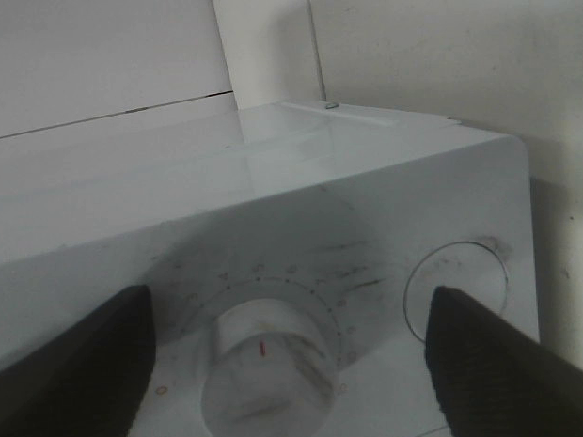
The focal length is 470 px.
Looking at this photo, what's the depth of point (405, 354)? Measure in cm. A rough figure will do. Digits only.
=> 15
Looking at this photo, what's the depth of point (477, 153)? Measure in cm. A rough figure will do. Digits only.
=> 14
Looking at this photo, what's the depth of point (502, 193)? Measure in cm. A rough figure will do. Digits only.
=> 14
